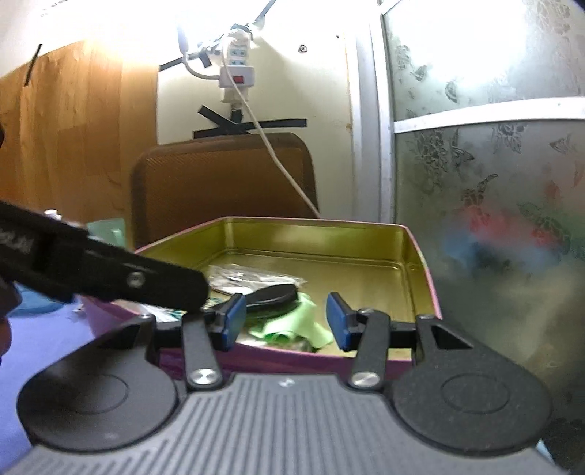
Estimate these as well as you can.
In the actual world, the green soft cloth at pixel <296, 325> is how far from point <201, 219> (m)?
Close to 0.368 meters.
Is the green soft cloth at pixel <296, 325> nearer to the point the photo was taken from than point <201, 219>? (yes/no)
yes
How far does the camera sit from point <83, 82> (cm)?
I'd estimate 42.2 centimeters.
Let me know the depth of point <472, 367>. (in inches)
2.0 inches.
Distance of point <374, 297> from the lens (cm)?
Maybe 31.3 centimeters.
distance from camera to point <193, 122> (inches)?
About 19.8 inches from the camera.
